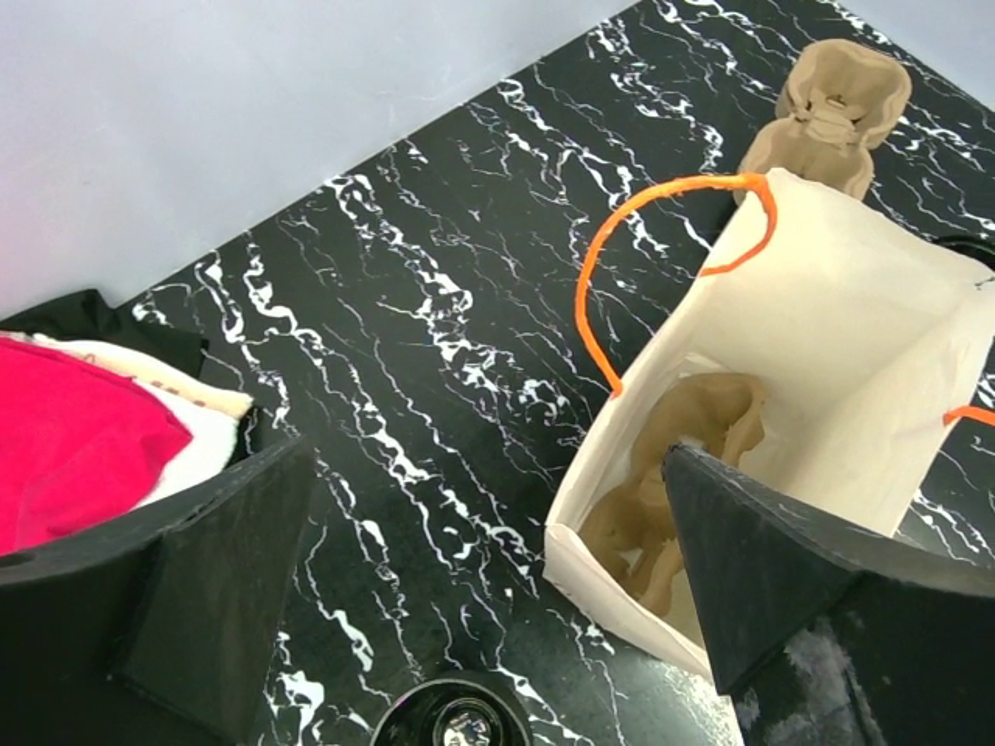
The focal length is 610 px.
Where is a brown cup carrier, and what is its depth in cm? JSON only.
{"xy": [844, 97], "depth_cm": 60.3}
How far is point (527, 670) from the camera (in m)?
0.46
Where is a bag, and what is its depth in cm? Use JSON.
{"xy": [862, 325], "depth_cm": 34.0}
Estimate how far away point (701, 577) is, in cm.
12.4
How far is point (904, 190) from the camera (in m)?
0.60
